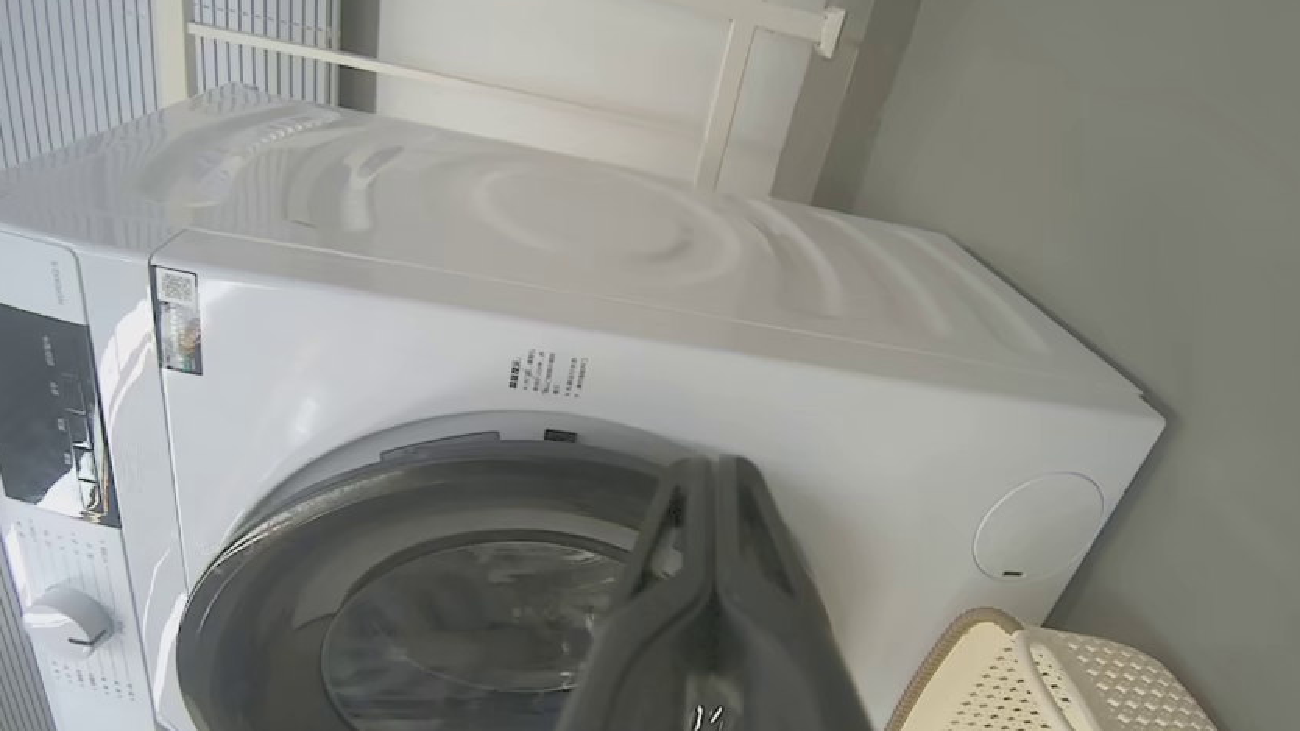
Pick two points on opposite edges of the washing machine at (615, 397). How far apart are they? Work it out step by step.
Actual size ~ 89.7 cm
Edge pixels: (13, 577), (1002, 283)
Apparent size = sqrt((1002 - 13)**2 + (577 - 283)**2) = 1032 px
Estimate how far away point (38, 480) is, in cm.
49.1
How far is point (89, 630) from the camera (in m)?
0.54
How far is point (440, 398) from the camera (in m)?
0.49
